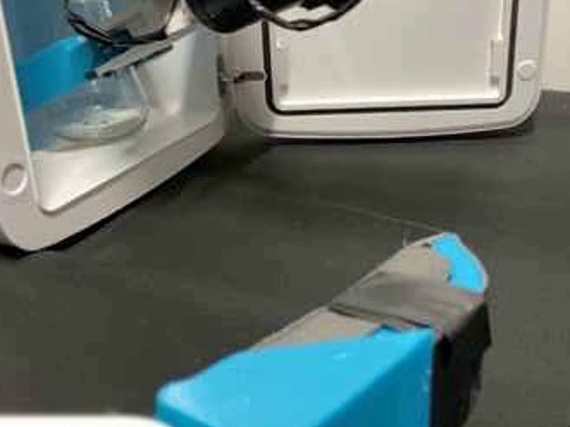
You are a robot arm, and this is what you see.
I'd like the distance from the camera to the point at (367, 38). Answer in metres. 0.546 metres.
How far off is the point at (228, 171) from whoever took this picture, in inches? 21.8 inches.
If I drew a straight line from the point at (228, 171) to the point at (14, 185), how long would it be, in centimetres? 17.1 centimetres.
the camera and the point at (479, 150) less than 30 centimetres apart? Nope.
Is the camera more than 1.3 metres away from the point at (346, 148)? Nope.
